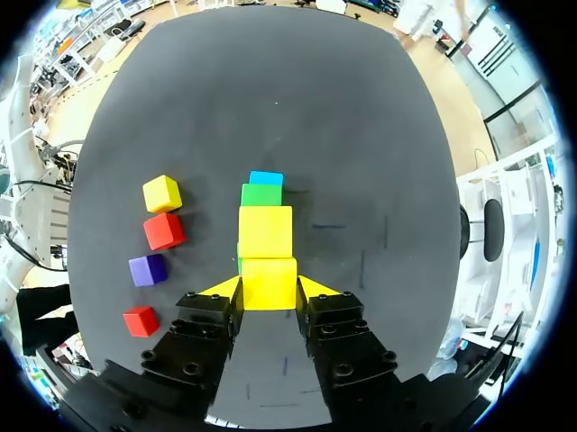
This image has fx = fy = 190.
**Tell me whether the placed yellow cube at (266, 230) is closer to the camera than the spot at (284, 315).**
yep

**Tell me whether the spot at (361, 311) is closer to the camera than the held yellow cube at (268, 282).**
yep

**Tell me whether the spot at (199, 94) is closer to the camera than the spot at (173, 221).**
nope

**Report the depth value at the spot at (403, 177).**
approximately 20.9 cm

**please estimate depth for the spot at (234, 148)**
approximately 20.4 cm

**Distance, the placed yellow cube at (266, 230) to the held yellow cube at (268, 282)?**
approximately 2.8 cm

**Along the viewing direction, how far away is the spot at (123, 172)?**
approximately 19.4 cm

